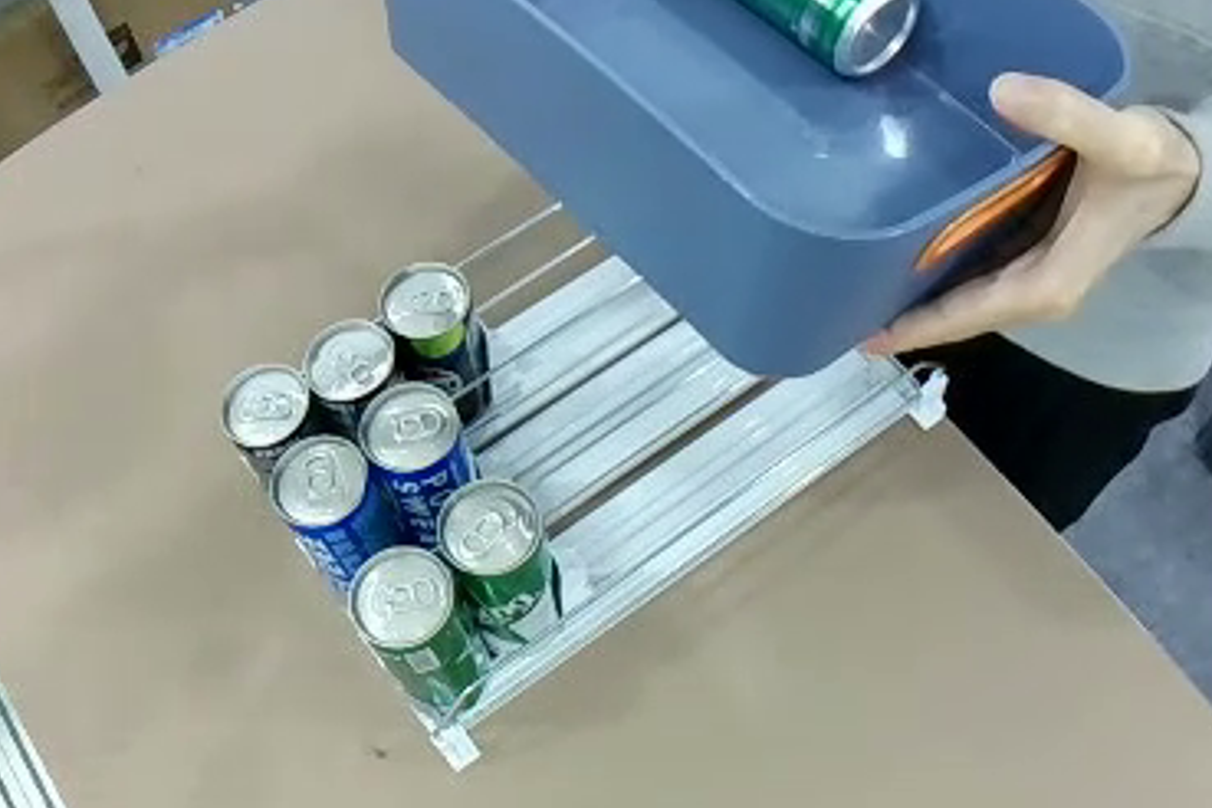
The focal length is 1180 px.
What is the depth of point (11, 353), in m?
0.81
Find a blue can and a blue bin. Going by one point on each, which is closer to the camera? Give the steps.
Blue can: pixel (412, 428), depth ~ 59.6 cm
Blue bin: pixel (717, 179), depth ~ 37.8 cm
Compare the depths: 37.8 < 59.6
Closer to the camera: blue bin
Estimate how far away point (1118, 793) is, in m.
0.64
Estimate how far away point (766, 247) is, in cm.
38.3
